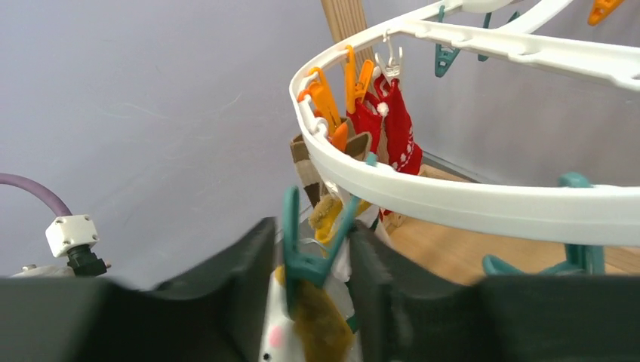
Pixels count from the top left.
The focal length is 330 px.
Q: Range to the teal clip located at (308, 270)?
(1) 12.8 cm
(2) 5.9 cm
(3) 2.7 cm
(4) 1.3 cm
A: (1) 12.8 cm
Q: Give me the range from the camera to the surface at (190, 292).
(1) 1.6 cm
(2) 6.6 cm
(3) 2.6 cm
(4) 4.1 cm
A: (2) 6.6 cm
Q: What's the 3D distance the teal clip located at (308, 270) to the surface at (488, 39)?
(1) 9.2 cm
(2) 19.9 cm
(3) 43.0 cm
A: (2) 19.9 cm
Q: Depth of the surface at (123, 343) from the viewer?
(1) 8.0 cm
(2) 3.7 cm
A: (2) 3.7 cm
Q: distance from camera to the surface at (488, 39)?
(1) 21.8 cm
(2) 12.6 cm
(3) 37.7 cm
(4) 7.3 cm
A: (1) 21.8 cm
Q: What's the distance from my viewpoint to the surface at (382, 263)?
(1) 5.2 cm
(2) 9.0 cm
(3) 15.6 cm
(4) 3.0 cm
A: (2) 9.0 cm
